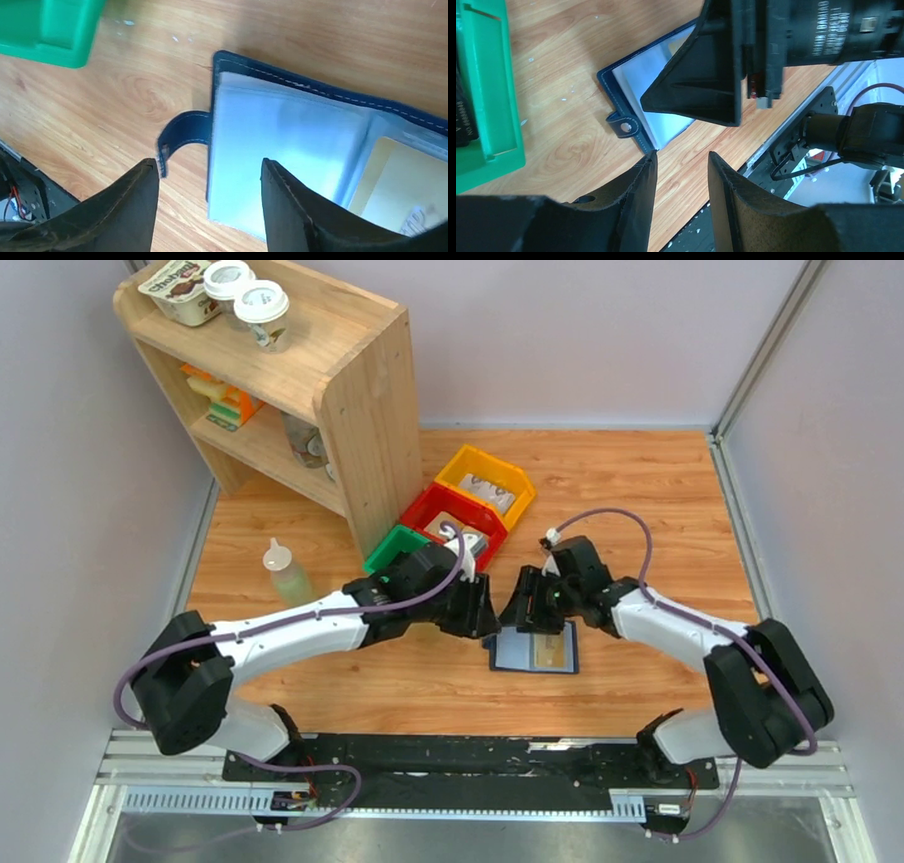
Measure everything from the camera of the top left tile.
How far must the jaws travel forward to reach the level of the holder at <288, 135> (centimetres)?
Around 1.2 centimetres
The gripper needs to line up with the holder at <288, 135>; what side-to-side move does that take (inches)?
Right by 1.6 inches
